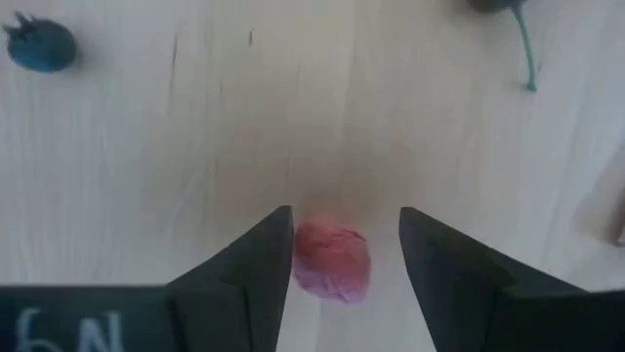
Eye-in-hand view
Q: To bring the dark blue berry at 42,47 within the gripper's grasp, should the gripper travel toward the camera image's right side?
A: no
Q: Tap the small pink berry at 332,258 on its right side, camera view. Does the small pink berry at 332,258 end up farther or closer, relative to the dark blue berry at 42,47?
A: closer
